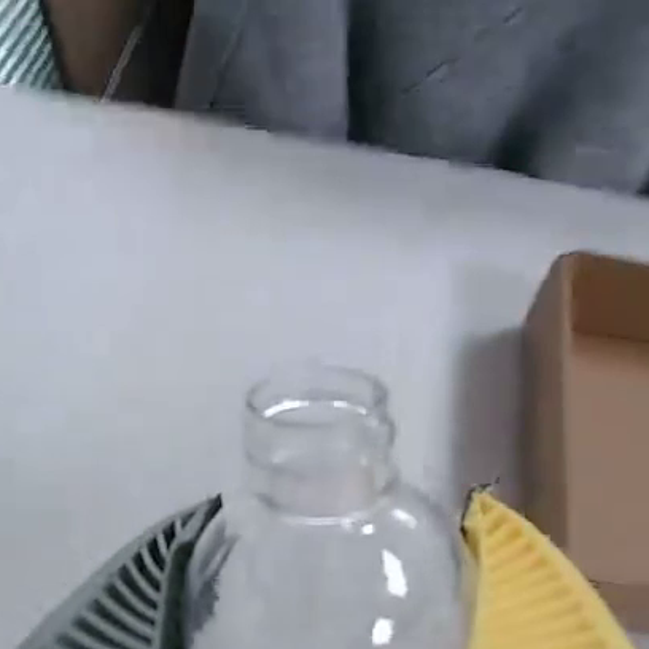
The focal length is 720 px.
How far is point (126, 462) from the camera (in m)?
0.31
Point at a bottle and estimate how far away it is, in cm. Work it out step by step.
Location: (333, 579)
Endpoints: (190, 565), (471, 565)
Apparent span = 471 - 190 = 281 px
Actual span ≈ 5.2 cm
Distance = focal length * actual span / apparent span = 720 * 5.2 / 281 = 13.3 cm
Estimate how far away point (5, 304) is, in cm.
34.5
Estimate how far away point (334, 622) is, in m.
0.12
